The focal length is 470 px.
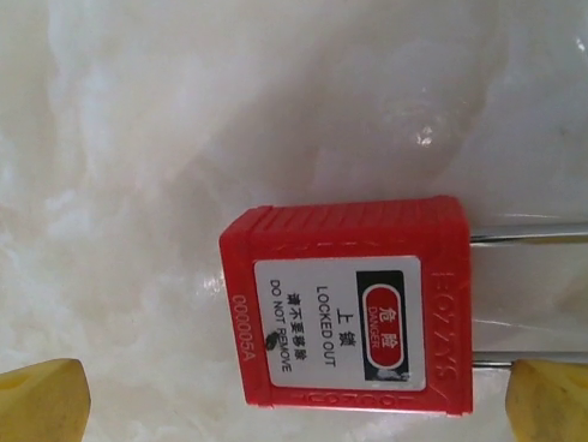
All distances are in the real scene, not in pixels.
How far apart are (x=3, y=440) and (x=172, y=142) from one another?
0.071 meters

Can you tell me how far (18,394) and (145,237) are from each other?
59mm

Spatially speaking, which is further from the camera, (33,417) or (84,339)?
(84,339)

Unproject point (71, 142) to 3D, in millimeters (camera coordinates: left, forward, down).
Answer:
(61, 129, -22)

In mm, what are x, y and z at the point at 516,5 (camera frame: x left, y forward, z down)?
(-39, 81, -38)

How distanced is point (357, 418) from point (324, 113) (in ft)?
0.256

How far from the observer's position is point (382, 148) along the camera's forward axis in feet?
0.323

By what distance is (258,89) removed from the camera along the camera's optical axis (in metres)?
0.104

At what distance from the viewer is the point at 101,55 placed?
11.7 centimetres

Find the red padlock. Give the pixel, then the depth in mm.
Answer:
[351, 308], 88 mm

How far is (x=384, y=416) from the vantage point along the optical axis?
12.0 cm

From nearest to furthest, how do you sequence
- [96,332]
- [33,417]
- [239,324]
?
[33,417] < [239,324] < [96,332]

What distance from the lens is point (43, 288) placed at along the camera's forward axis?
0.153 m

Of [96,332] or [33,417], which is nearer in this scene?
[33,417]

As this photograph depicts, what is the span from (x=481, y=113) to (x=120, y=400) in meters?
0.140

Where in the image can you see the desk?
[151, 57]

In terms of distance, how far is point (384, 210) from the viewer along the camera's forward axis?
0.094m

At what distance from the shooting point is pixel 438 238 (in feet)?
0.259

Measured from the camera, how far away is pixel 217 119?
0.362 feet
